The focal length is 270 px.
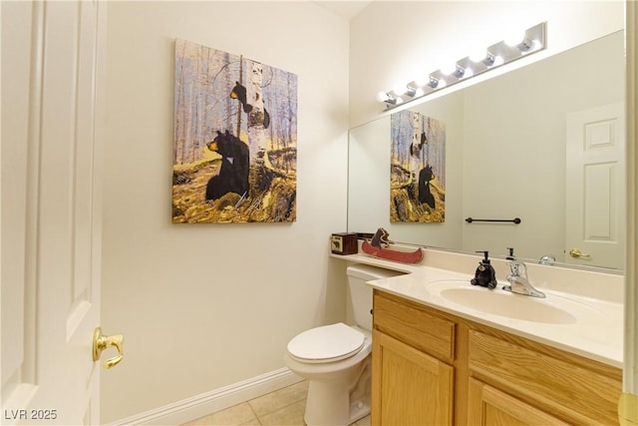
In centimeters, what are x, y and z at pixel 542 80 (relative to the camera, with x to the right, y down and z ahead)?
(98, -58, 118)

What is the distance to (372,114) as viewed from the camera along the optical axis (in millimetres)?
2010

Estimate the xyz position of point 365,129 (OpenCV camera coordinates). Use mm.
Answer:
(360, -649, 2074)

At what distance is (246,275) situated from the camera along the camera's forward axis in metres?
1.72

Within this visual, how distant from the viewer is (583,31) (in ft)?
3.48

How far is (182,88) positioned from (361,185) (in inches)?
52.7

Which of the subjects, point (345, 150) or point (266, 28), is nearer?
point (266, 28)

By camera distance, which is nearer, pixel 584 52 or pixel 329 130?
pixel 584 52

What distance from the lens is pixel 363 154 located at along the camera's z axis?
2092 millimetres

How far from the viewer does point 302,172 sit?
1943mm

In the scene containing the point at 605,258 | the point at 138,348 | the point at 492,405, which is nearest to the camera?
the point at 492,405

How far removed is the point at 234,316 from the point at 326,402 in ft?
2.35

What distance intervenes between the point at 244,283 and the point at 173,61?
4.41ft

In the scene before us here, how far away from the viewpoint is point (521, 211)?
1242mm

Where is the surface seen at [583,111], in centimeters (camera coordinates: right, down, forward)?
(106, -41, 107)

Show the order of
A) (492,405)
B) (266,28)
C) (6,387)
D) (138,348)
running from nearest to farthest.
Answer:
(6,387) → (492,405) → (138,348) → (266,28)

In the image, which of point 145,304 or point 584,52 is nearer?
point 584,52

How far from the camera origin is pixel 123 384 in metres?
1.36

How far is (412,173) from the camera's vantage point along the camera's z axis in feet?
5.81

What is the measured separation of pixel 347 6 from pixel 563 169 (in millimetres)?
1837

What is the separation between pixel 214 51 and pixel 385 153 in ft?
4.15

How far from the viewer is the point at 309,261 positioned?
1.96 meters

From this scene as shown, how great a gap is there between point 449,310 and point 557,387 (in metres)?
0.31
